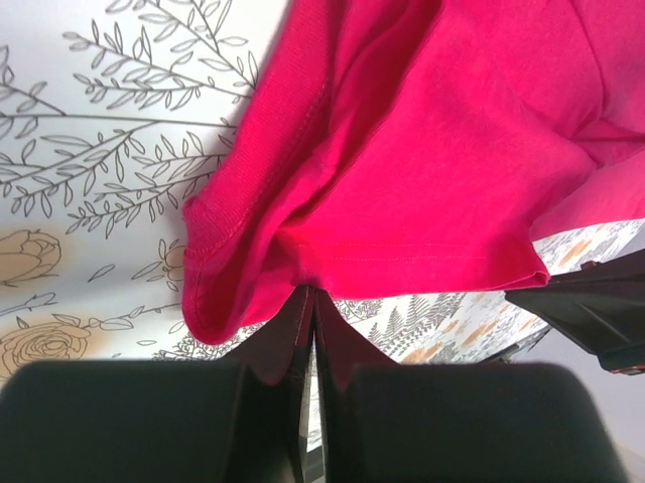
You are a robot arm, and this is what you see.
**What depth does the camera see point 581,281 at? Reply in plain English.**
The distance between the lens and point 581,281 is 22.7 centimeters.

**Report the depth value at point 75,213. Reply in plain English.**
The depth of point 75,213 is 10.3 centimeters.

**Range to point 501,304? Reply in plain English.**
Point 501,304 appears at a camera distance of 46.1 centimeters.

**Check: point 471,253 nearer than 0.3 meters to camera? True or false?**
True

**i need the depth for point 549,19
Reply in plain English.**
From where the picture was taken, point 549,19 is about 15.2 centimeters away.

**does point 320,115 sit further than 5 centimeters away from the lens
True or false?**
True

